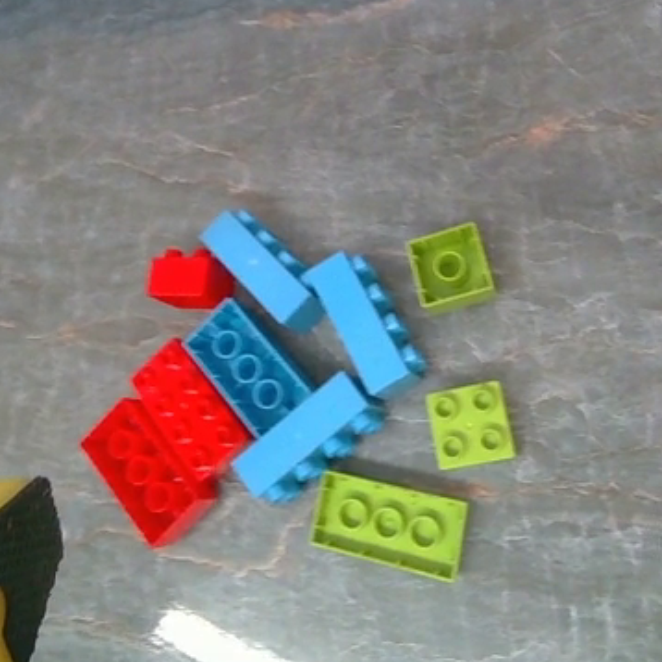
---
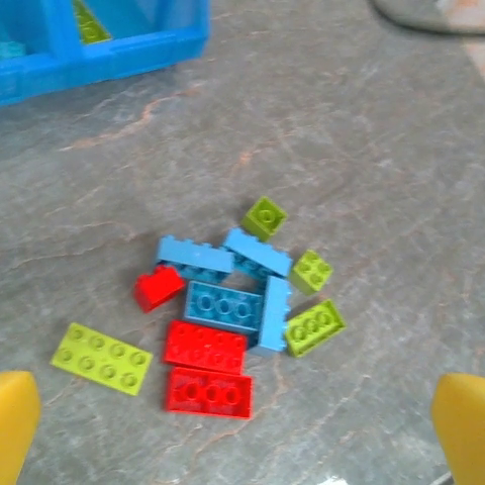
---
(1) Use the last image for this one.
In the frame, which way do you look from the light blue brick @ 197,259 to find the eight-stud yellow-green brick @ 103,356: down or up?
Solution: down
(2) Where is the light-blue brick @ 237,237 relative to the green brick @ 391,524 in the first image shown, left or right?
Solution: left
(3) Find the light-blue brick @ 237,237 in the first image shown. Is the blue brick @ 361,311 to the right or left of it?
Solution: right
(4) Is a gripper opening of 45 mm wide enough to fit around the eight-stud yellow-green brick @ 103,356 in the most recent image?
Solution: yes
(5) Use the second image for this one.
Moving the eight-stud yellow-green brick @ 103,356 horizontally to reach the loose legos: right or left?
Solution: right
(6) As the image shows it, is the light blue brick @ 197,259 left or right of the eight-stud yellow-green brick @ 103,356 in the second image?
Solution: right
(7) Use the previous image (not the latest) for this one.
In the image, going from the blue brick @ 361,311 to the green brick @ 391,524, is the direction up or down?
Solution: down
